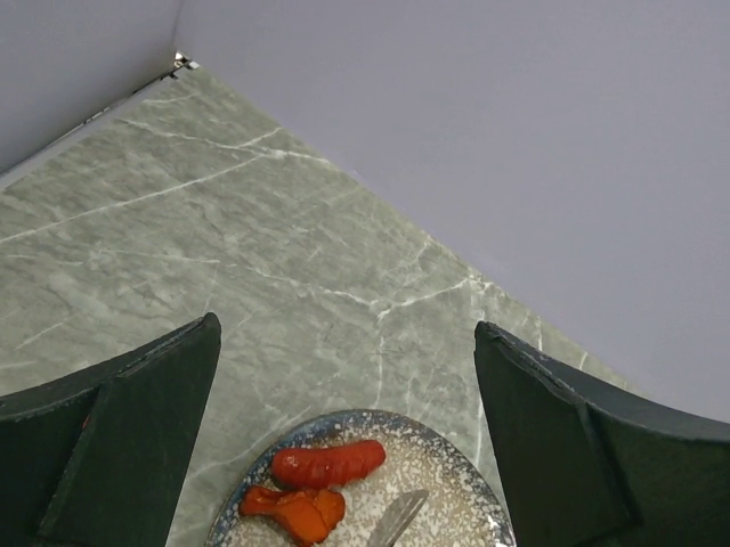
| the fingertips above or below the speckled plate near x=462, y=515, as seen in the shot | above |
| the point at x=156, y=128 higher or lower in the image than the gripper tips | higher |
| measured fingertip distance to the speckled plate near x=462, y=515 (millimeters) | 318 |
